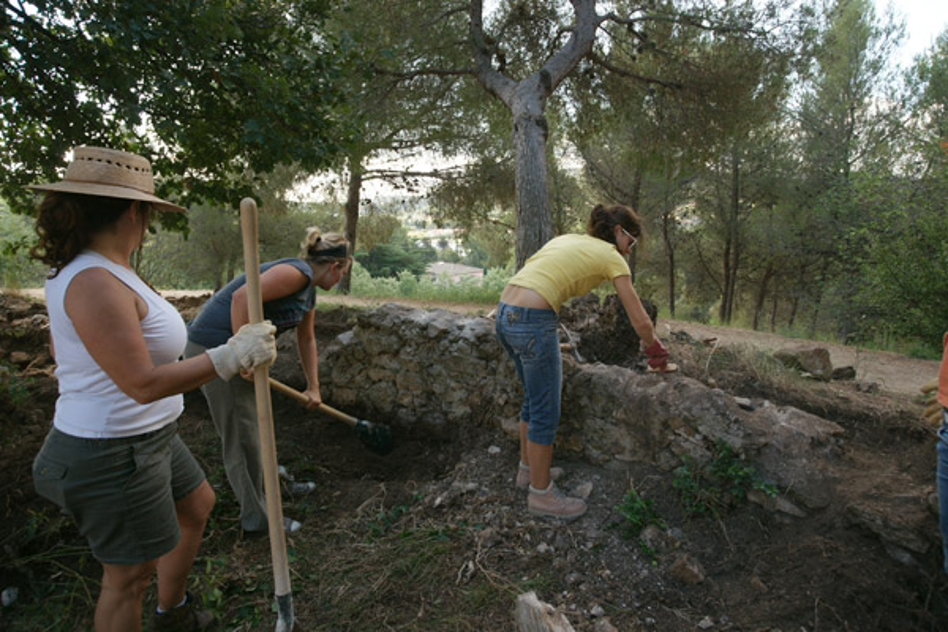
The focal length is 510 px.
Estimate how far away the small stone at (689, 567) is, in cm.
234.6
